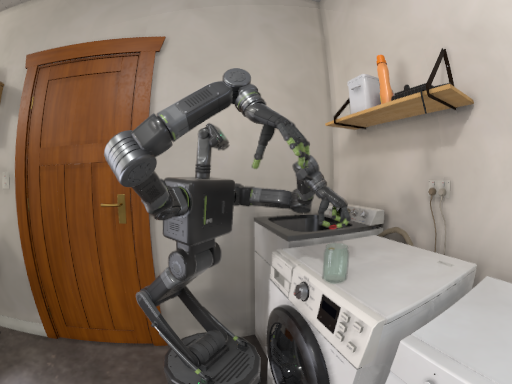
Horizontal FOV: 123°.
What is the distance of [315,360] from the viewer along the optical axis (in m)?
0.534

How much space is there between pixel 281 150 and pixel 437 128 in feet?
3.235

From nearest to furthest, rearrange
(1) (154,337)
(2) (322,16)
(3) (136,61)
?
(3) (136,61) < (1) (154,337) < (2) (322,16)

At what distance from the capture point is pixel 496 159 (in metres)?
0.573

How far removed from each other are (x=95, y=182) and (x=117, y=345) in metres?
1.178

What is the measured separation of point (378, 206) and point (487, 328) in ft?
3.345

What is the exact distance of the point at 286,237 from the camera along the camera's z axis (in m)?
1.040

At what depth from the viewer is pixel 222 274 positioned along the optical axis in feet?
4.941

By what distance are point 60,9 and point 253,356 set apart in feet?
8.988

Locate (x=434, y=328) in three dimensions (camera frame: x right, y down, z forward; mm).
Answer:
(402, 307, 368)

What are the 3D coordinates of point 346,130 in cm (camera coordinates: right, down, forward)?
(62.4, -42.4, 152.8)

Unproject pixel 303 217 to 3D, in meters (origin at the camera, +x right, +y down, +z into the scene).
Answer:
(0.326, 0.175, 1.606)

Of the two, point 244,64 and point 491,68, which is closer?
point 491,68

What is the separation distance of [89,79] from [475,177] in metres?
2.159

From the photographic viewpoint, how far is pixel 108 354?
45.56 inches

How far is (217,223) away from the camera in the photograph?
0.962m

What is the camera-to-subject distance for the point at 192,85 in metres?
1.379

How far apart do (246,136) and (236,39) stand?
2.371 ft

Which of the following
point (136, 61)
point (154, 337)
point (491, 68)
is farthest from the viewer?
point (154, 337)

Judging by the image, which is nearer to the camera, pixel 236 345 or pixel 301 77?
pixel 236 345

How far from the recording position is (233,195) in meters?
1.047

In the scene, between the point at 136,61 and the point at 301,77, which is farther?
the point at 301,77

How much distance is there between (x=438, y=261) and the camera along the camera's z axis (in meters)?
0.671
